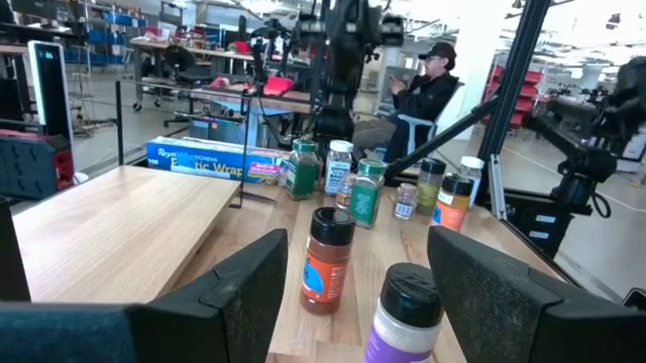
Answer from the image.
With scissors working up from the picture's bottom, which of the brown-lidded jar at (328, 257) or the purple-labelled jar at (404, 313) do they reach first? the purple-labelled jar
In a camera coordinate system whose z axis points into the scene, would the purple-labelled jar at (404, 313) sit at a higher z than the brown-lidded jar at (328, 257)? no
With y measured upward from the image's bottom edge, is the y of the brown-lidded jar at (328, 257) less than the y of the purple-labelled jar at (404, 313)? no
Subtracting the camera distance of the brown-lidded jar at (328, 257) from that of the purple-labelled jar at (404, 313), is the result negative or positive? negative
